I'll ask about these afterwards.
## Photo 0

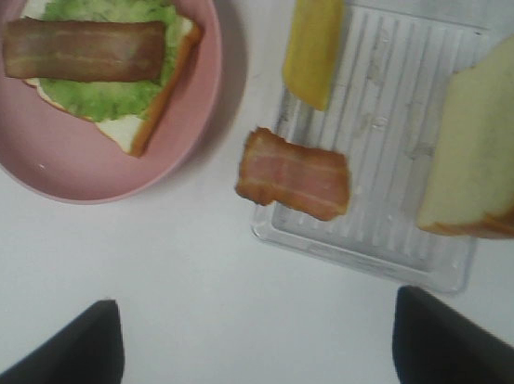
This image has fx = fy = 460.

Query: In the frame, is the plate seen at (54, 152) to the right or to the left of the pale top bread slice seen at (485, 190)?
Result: Left.
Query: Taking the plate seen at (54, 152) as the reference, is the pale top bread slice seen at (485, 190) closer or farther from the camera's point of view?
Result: Closer.
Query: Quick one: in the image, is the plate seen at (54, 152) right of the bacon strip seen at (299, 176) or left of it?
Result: Left.
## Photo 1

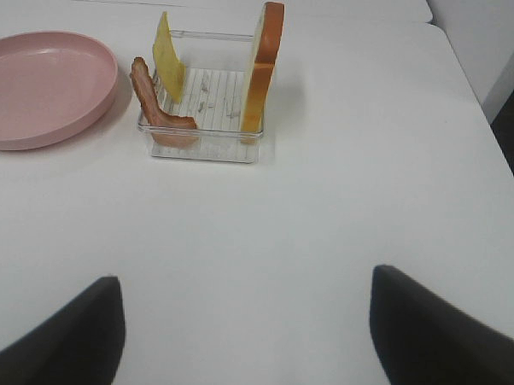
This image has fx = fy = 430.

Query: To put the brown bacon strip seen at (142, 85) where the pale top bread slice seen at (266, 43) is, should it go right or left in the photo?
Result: Right.
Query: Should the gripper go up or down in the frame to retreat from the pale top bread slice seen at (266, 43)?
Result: Down.
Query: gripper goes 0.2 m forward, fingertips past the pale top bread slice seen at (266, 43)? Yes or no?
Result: No.
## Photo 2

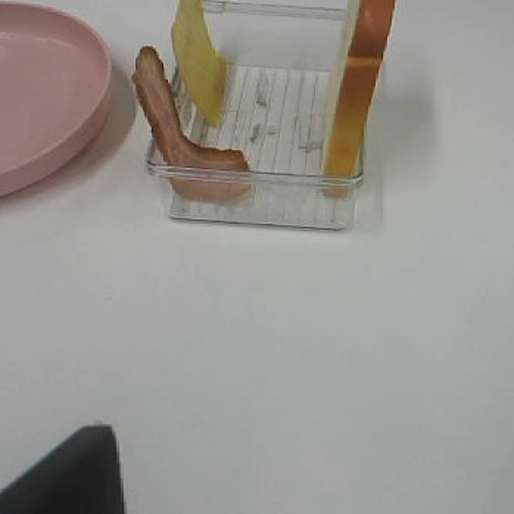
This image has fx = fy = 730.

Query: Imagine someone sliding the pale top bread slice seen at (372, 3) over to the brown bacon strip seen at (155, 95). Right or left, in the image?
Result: Left.
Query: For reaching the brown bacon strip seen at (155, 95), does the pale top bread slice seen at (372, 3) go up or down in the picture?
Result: Down.
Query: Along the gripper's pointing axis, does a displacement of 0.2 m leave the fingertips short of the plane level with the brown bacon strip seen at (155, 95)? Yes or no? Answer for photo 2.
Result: Yes.
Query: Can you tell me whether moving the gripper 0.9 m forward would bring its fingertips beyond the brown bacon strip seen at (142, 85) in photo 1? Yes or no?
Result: Yes.
